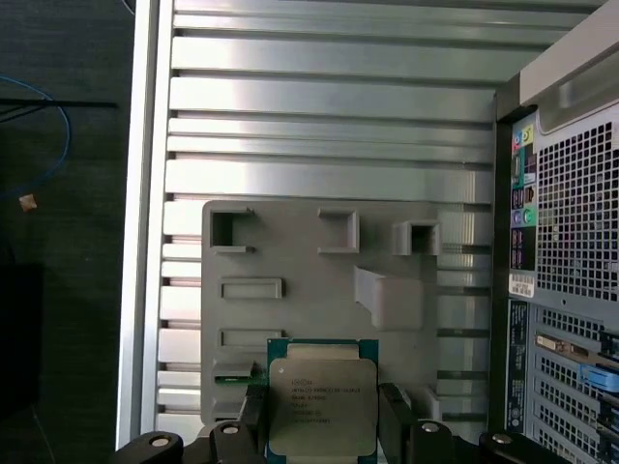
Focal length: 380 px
Q: What's the distance from my viewpoint to the grey tray at 301,263?
A. 16.8 centimeters B. 35.4 centimeters C. 8.0 centimeters
A: B.
Q: Depth reading at the spot at 27,25?
A. 171.4 centimeters B. 119.4 centimeters C. 246.2 centimeters D. 353.6 centimeters
A: B.
Q: Camera-wise, the cpu at 321,398 or the spot at 586,319, which is closer?
A. the cpu at 321,398 B. the spot at 586,319
A: A.
